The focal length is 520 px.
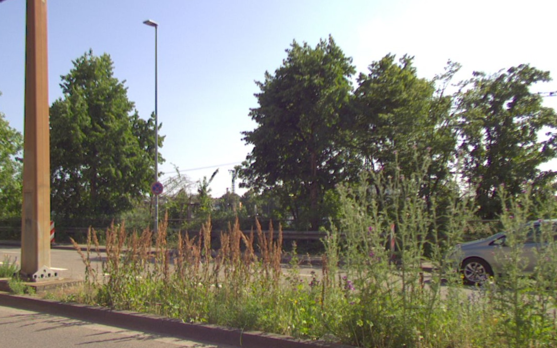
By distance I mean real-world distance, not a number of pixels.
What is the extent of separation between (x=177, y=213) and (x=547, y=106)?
1608cm

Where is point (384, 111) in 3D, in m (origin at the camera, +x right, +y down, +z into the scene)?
(4.26, -2.44, 22.31)

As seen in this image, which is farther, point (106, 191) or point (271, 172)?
point (106, 191)

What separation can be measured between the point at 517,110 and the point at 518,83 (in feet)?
4.66

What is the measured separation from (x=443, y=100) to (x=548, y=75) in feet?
14.0

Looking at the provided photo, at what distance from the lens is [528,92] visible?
19478 mm

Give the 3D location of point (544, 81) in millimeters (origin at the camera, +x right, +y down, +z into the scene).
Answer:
(9252, -3136, 20161)

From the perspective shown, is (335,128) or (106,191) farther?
(106,191)

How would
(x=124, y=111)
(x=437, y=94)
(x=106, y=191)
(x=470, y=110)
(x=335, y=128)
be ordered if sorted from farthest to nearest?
(x=106, y=191)
(x=124, y=111)
(x=335, y=128)
(x=437, y=94)
(x=470, y=110)

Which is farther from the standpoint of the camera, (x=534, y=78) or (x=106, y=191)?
(x=106, y=191)

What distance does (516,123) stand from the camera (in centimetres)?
1993

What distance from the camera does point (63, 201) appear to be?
31.8 metres

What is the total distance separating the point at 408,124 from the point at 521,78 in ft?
15.2

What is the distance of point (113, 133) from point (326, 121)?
12.4 meters

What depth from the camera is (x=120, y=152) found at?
2794 cm

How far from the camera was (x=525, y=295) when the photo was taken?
221 inches

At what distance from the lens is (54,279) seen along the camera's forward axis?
8.44m

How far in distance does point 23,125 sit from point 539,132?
19.3 meters

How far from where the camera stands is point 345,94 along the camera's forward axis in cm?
2006

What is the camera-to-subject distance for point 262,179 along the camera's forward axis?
79.1 feet

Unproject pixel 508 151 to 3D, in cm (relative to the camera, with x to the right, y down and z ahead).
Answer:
(809, -74, 1999)

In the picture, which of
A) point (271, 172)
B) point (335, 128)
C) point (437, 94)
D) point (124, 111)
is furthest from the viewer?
point (124, 111)

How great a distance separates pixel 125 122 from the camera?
1060 inches
